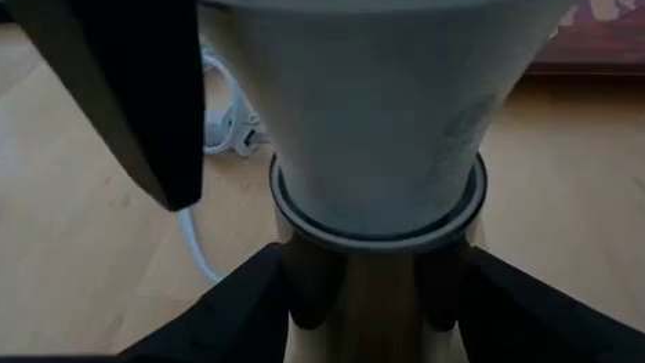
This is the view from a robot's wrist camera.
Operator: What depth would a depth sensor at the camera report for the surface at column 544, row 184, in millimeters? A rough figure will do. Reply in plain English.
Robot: Seen from the camera, the surface at column 544, row 184 lies at a depth of 179 mm.
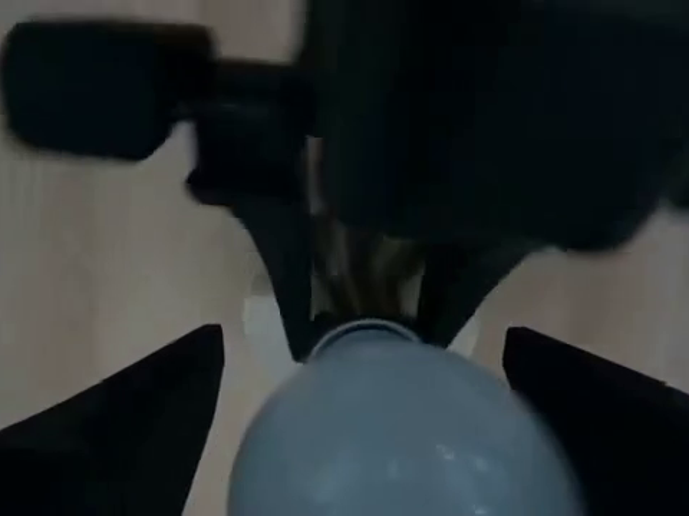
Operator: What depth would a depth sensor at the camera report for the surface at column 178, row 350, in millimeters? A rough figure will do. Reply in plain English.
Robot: Seen from the camera, the surface at column 178, row 350 lies at a depth of 87 mm.
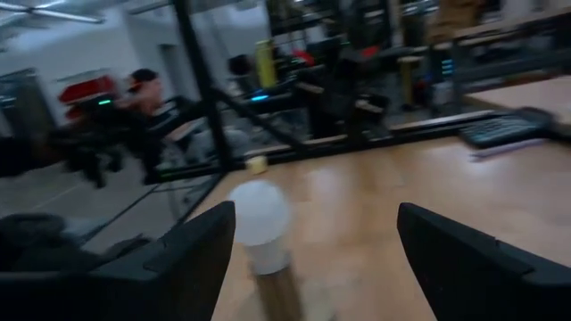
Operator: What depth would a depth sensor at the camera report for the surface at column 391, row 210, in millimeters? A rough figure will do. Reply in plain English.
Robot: Seen from the camera, the surface at column 391, row 210 lies at a depth of 450 mm.
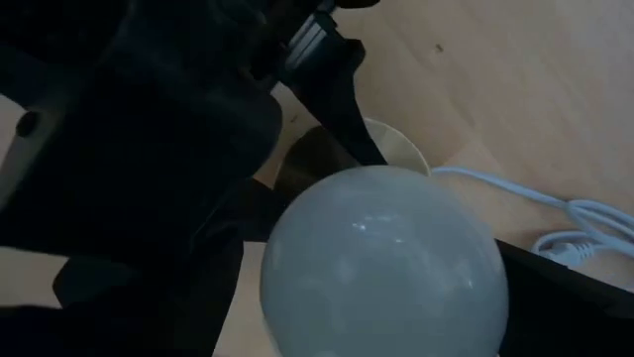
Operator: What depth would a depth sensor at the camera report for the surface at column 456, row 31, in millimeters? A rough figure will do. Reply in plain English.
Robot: Seen from the camera, the surface at column 456, row 31 lies at a depth of 195 mm.
